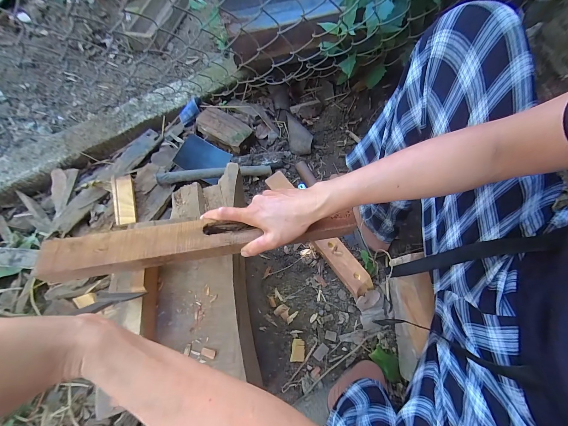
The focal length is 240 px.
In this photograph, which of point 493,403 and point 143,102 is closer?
point 493,403

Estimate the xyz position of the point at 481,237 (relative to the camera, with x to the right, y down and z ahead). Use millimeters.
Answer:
(280, 34, 341)

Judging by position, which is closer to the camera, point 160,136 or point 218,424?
point 218,424

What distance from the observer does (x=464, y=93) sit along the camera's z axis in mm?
306

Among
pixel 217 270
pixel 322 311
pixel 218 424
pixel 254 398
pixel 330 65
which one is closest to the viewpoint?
pixel 218 424

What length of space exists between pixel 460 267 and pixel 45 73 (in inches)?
52.05

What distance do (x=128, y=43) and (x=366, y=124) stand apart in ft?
3.114

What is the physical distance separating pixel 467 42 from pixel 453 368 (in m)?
0.403

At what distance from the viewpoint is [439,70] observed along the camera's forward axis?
319mm

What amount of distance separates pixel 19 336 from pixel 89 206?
483 mm

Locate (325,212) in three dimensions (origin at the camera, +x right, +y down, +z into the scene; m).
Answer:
(0.054, -0.001, 0.309)

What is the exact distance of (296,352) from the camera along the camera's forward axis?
516 millimetres

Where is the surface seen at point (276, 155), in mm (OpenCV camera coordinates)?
(-20, -161, 668)

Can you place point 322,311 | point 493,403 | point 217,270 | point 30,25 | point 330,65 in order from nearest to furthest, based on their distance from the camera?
point 493,403, point 217,270, point 322,311, point 330,65, point 30,25

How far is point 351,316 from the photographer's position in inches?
21.90

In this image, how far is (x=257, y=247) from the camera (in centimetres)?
32.3

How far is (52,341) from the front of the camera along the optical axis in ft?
0.551

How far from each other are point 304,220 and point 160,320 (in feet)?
0.905

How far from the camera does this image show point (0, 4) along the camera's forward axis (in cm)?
99.6

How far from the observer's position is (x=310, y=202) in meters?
0.310

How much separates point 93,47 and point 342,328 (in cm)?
131.5

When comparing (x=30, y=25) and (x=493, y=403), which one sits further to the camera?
(x=30, y=25)

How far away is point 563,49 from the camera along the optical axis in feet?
1.693
